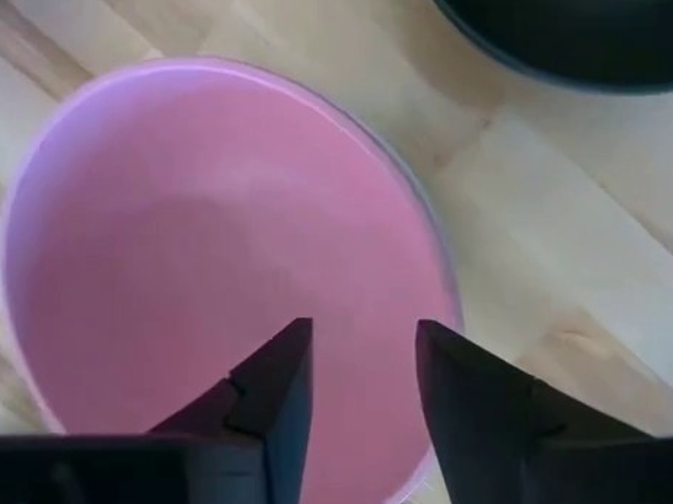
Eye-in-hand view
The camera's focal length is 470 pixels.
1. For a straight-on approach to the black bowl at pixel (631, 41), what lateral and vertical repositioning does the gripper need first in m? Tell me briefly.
0.10 m to the right and 0.07 m up.
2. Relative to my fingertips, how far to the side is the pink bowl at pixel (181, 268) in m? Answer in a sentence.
It's 0.07 m to the left.
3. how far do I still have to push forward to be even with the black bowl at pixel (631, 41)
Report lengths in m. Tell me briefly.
Close to 0.08 m.
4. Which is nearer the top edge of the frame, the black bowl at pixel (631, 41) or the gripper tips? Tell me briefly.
The black bowl at pixel (631, 41) is closer to the top edge than the gripper tips.
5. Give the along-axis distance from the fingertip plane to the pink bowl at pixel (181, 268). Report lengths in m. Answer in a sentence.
The pink bowl at pixel (181, 268) is 0.09 m ahead.
